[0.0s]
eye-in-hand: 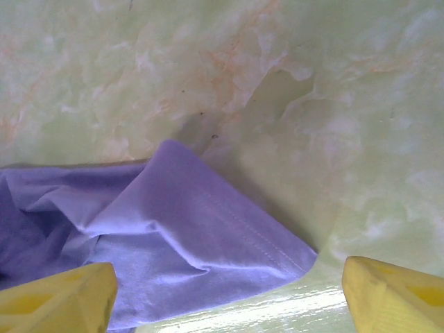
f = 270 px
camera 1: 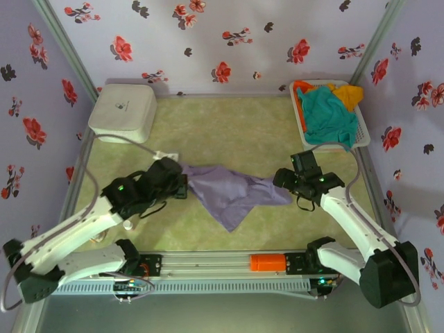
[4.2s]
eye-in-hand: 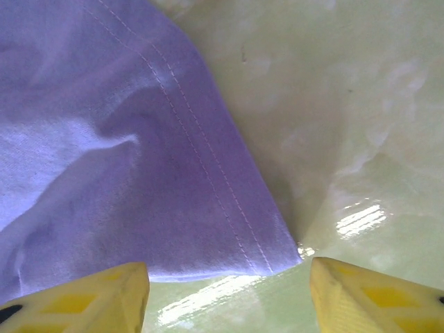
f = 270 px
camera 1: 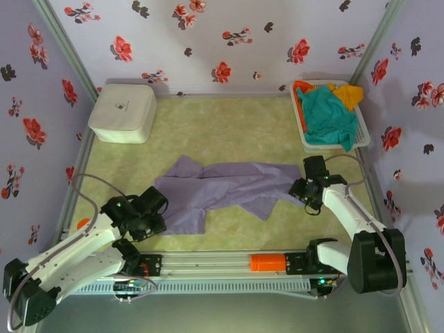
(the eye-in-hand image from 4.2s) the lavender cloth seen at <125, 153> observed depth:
12 cm
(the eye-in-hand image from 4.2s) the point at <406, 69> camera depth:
10 cm
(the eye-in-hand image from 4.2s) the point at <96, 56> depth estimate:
12 cm
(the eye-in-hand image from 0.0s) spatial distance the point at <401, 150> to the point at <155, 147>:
17 cm
